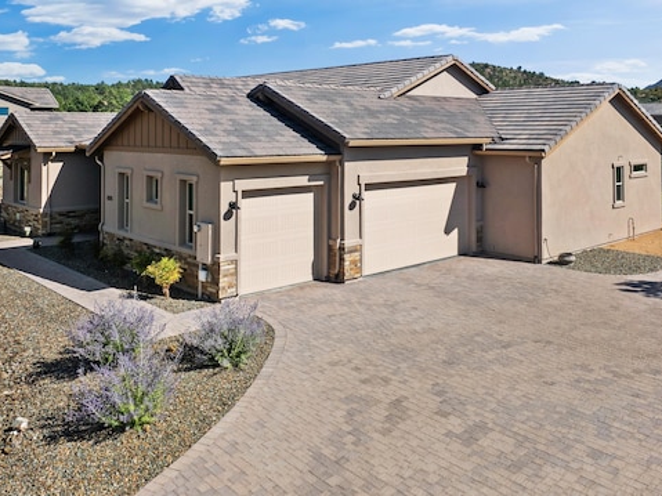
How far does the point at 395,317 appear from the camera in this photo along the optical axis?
11.3 meters

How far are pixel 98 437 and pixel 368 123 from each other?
1027cm

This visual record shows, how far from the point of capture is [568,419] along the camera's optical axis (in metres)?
7.03

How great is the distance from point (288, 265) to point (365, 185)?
282 centimetres

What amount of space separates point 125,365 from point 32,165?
616 inches

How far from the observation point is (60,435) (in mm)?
6715

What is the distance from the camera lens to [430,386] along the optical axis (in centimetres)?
804

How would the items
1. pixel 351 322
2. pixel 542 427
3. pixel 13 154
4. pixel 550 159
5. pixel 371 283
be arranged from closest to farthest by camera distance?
pixel 542 427 < pixel 351 322 < pixel 371 283 < pixel 550 159 < pixel 13 154

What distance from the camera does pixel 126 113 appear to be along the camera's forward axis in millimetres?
14411

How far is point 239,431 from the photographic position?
6.78 metres

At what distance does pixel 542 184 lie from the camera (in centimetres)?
1616

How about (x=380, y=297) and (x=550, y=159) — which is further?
(x=550, y=159)

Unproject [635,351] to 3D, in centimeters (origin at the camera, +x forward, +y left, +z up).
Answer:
(938, -485, -165)

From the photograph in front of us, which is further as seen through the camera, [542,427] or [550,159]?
[550,159]

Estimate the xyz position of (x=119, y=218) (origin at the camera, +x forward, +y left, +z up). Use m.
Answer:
(15.78, 5.70, 0.78)

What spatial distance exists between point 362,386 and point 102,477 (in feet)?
11.5

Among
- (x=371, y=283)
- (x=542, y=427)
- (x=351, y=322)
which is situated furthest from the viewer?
(x=371, y=283)

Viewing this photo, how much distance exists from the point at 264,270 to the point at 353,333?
11.2ft

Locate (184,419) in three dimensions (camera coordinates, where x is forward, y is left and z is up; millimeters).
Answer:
(7072, 1770, -2069)

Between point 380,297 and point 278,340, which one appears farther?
point 380,297

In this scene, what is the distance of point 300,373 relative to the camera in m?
8.51

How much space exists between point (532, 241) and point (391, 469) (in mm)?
11869

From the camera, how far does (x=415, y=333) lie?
10.3 m
